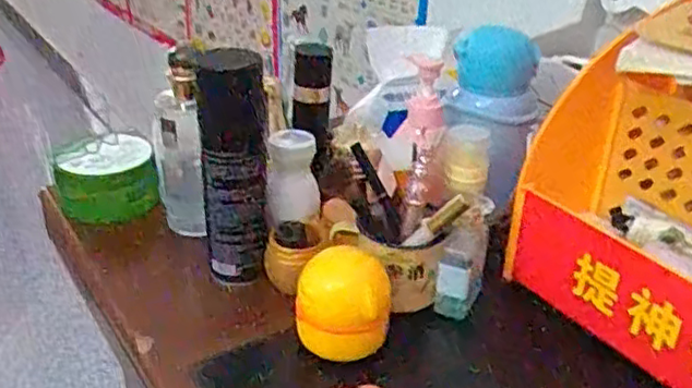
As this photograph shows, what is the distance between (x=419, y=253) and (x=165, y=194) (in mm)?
253

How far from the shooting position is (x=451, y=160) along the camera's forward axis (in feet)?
1.930

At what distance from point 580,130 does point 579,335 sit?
165 millimetres

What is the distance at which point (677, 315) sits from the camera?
50.0 cm

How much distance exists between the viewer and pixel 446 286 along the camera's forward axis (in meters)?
0.582

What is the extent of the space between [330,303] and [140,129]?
27.2cm

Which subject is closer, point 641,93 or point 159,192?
point 641,93

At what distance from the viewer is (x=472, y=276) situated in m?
0.578

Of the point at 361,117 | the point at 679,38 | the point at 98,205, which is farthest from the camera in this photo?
the point at 361,117

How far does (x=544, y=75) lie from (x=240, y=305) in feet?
1.311

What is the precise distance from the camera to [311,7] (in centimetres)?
129.5

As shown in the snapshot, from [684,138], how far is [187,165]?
41.3 centimetres

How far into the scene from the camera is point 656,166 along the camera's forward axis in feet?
1.945

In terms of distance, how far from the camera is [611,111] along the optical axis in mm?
595

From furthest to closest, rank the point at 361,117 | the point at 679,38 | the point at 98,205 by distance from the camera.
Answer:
the point at 361,117
the point at 98,205
the point at 679,38

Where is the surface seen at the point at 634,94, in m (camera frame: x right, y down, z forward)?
(0.233, -0.081, 0.591)

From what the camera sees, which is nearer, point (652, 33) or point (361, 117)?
point (652, 33)

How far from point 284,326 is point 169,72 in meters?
0.235

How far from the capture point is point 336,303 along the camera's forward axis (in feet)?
1.763

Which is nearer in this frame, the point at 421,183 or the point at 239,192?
the point at 421,183

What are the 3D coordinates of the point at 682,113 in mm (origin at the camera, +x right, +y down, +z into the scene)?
(259, -62, 562)

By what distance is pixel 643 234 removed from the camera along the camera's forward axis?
0.586 meters

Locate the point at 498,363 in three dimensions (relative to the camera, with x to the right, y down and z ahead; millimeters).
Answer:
(122, 135, 584)
